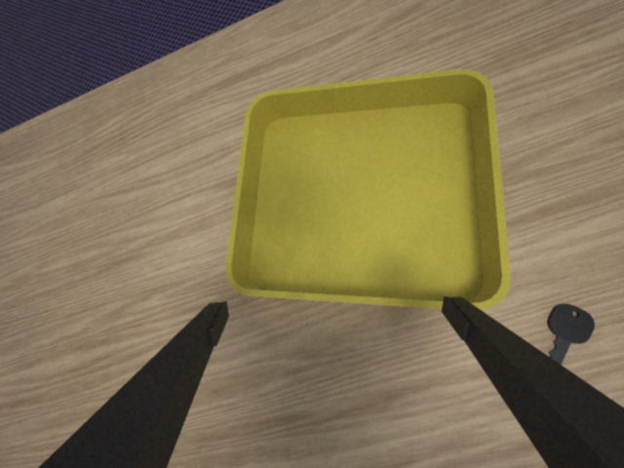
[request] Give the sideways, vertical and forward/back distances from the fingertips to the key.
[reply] Looks like 168 mm right, 59 mm down and 54 mm forward.
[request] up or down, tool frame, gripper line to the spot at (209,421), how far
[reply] Move 162 mm down.
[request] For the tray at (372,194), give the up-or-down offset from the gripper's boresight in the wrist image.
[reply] That's 16 mm up, gripper frame.
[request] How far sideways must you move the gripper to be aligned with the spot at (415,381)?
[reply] 69 mm right, more or less.
